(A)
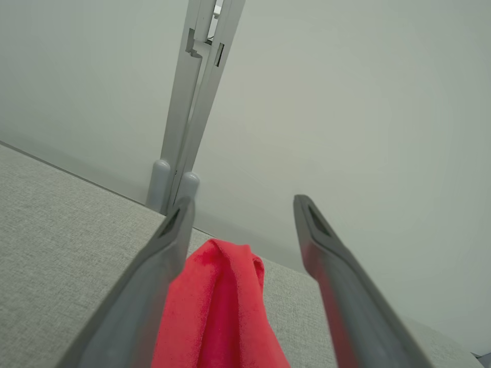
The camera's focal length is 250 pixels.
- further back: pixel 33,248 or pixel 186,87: pixel 186,87
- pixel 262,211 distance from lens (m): 0.569
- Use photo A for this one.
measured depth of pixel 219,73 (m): 0.420
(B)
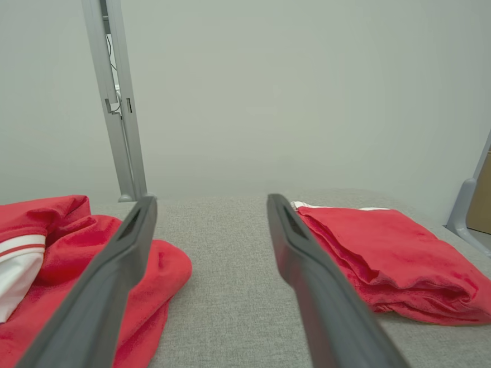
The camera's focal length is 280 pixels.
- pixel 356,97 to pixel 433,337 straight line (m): 0.610
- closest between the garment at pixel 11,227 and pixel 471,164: garment at pixel 11,227
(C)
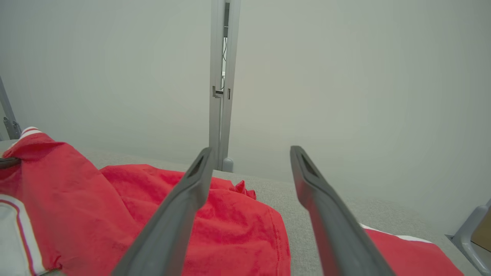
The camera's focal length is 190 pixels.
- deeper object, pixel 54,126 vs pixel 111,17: pixel 54,126
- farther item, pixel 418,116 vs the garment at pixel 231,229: pixel 418,116
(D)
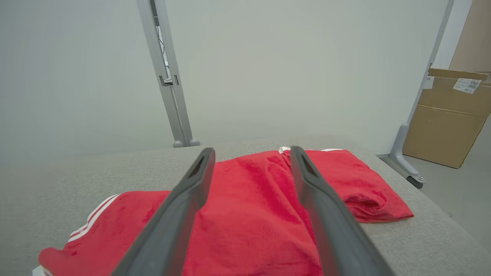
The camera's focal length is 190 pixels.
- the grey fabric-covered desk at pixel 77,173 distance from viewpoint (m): 0.404
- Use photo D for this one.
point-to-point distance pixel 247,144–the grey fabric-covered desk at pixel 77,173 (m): 0.390
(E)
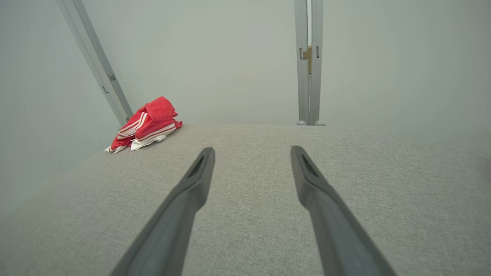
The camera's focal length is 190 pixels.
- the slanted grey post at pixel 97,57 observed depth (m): 0.904
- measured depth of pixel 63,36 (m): 0.754
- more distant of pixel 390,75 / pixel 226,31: pixel 226,31
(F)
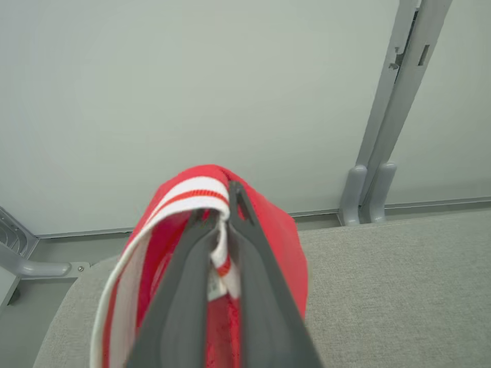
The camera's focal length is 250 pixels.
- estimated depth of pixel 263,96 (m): 0.454
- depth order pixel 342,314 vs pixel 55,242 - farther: pixel 55,242
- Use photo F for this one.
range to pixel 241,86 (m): 0.437
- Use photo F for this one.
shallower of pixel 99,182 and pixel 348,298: pixel 348,298
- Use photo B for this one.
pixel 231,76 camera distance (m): 0.658
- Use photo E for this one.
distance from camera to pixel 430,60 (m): 0.498
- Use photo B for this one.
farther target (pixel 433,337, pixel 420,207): pixel 420,207
